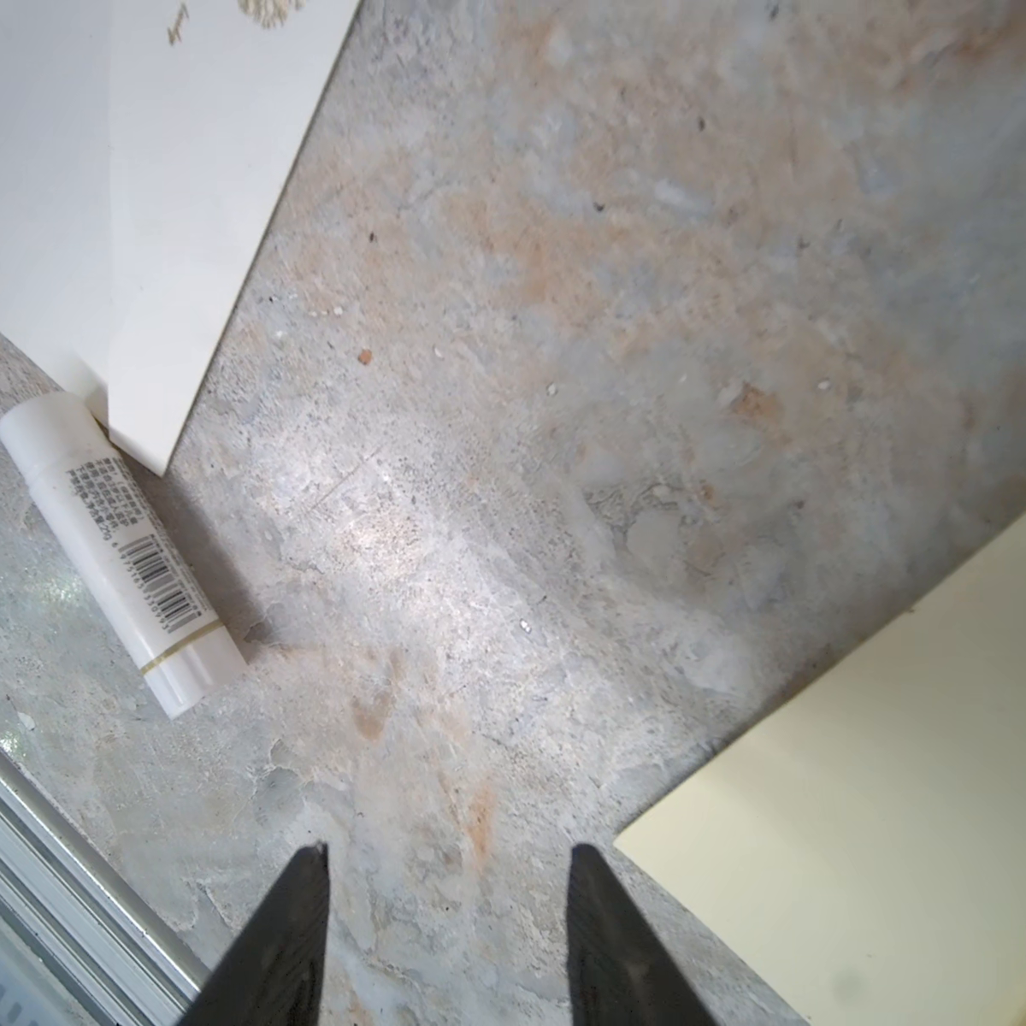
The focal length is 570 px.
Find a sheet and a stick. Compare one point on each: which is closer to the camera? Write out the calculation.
Sheet: pixel (975, 710), depth ≈ 11.5 cm
Stick: pixel (122, 550), depth ≈ 15.6 cm
Depths: 11.5 < 15.6
Closer: sheet
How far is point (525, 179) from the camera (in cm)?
12.1
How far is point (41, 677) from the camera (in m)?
0.214
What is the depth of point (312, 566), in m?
0.163
